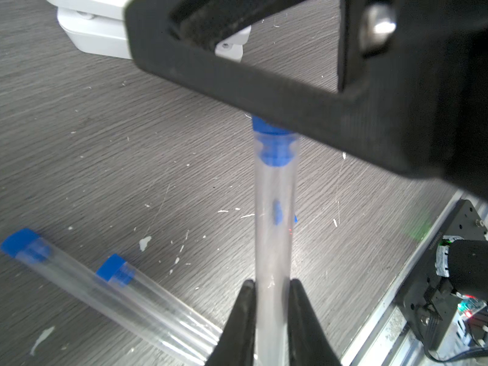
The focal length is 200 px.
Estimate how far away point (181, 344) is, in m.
0.160
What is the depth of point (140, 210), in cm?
16.7
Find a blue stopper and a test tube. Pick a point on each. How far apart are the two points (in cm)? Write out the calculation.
Blue stopper: pixel (111, 271), depth ≈ 14.7 cm
Test tube: pixel (23, 245), depth ≈ 13.0 cm
Offset in the image plane ≈ 4.8 cm
Depth offset = 14.7 − 13.0 = 1.7 cm
Total distance = √(offset in the image plane² + depth offset²) = √(4.8² + 1.7²) = 5.1 cm
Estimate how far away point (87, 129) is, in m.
0.165
